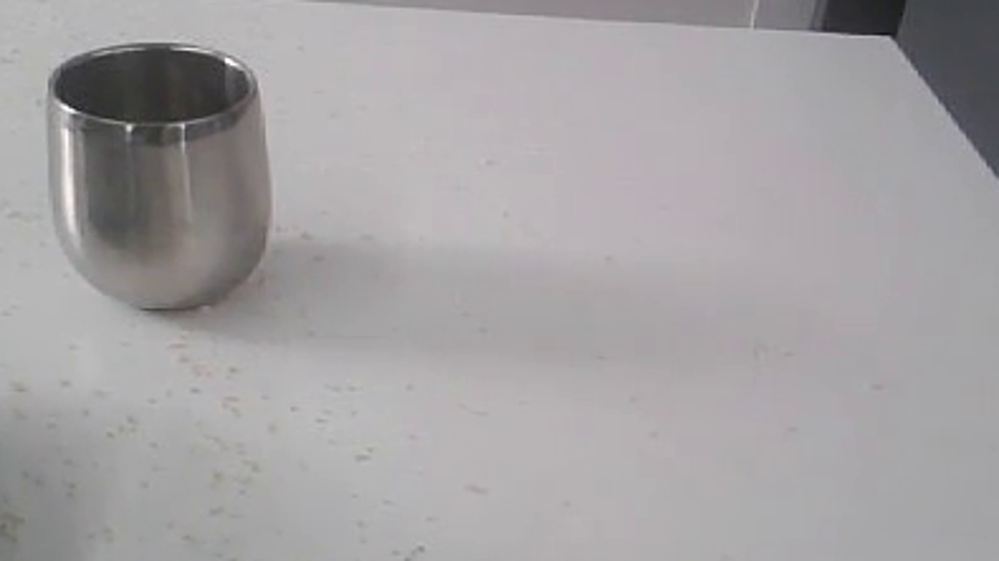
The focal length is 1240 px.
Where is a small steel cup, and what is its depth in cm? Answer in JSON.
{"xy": [160, 165], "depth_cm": 40.9}
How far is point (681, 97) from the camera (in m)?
0.637
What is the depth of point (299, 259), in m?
0.487
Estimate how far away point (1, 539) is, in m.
0.354
